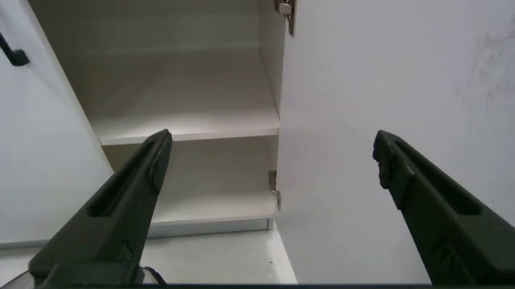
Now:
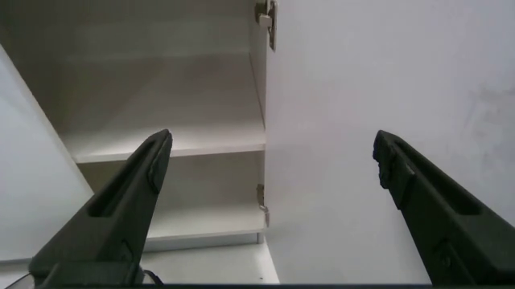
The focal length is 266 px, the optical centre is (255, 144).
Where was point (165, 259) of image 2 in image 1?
[177, 245]
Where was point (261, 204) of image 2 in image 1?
[273, 189]
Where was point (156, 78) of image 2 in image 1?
[172, 69]
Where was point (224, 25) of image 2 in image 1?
[236, 20]
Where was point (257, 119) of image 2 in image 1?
[270, 106]
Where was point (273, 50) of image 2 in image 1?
[293, 36]
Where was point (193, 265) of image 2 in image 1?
[205, 250]
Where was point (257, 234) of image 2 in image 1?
[267, 220]
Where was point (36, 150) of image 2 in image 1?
[67, 131]
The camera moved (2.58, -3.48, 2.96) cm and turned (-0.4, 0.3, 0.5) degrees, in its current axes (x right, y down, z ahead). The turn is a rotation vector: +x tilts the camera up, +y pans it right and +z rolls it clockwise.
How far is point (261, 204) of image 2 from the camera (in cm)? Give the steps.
In image 1: (273, 189)
Lens distortion: small
Corrected for the turn = (273, 189) rotated by (0.4, -0.3, -0.5) degrees = (272, 187)
Parallax in y = 187 − 204 = -17 px
Pixels from centre = 187 − 144 = 43 px
Depth = (focal length × move down − pixels from centre × move ahead) / parallax = (266 × (-3.48) − 43 × 2.96) / (-17) = (-925.68 − 127.28) / (-17) = -1052.96 / (-17) = 61.9 cm
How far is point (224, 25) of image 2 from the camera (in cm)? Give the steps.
In image 1: (236, 20)
Lens distortion: small
Corrected for the turn = (236, 20) rotated by (0.4, -0.3, -0.5) degrees = (233, 18)
Parallax in x = 233 − 224 = 9 px, too small to triangulate
Depth by eye ≈ 73.5 cm
